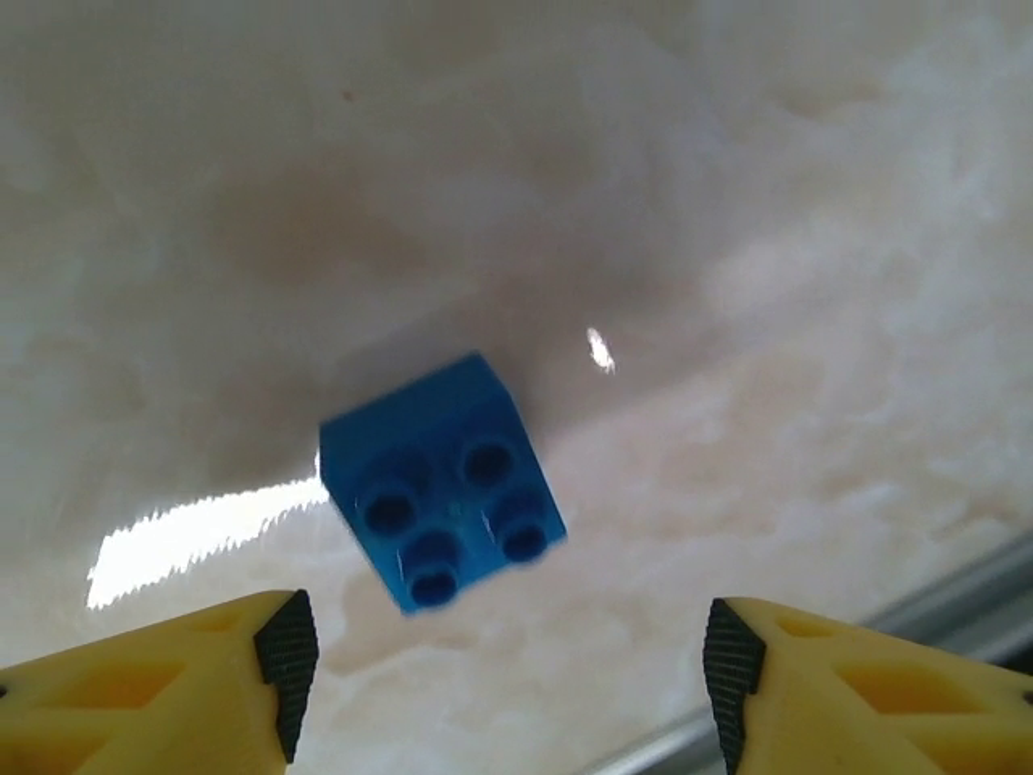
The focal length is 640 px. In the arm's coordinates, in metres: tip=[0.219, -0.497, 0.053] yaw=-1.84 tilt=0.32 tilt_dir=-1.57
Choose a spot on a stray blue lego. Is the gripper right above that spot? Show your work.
Stray blue lego: at (439, 485)
Spot straight below the gripper: (485, 568)
Error right in the picture ≈ -0.007 m
Error up in the picture ≈ 0.018 m
Picture right, in the arm's axes = (cos(yaw), sin(yaw)) = (cos(-1.84), sin(-1.84)) = (-0.266, -0.964)
Picture up, in the arm's axes = (-sin(yaw), cos(yaw)) = (0.964, -0.266)
Move = error right * picture right + error up * picture up = -0.007 * (-0.266, -0.964) + 0.018 * (0.964, -0.266) = (0.019, 0.002) m
New position = tip + move = (0.219, -0.497) + (0.019, 0.002) = (0.238, -0.495) m
Length of the move = sqrt(0.019^2 + 0.002^2) = 0.019 m
Lined up (within 0.02 m)? 0.019 < 0.02, so yes
